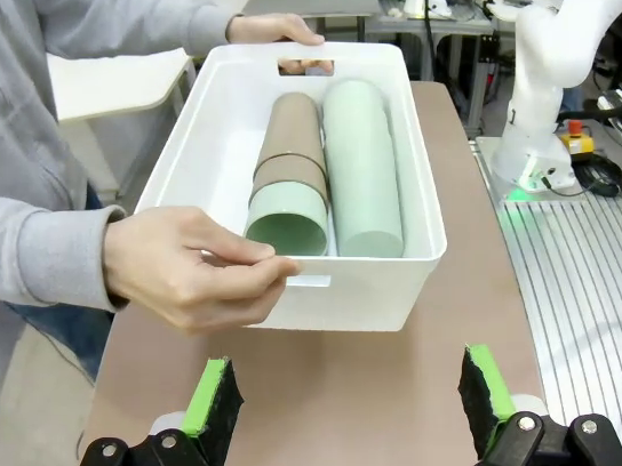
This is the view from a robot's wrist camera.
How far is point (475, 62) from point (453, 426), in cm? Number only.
189.4
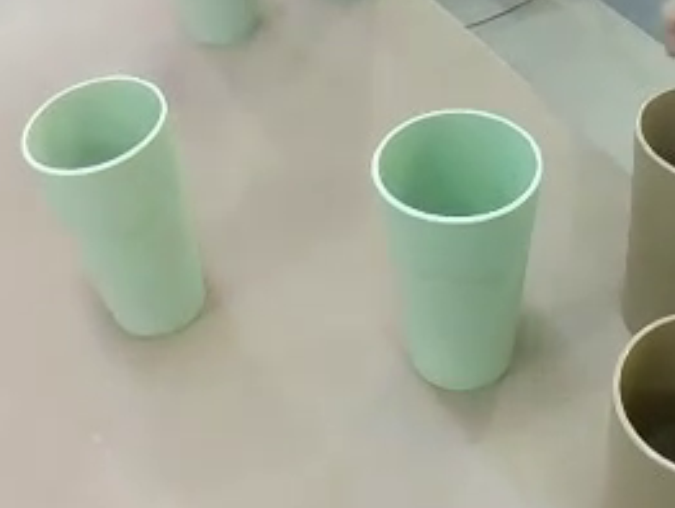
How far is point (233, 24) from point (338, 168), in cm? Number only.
24.5
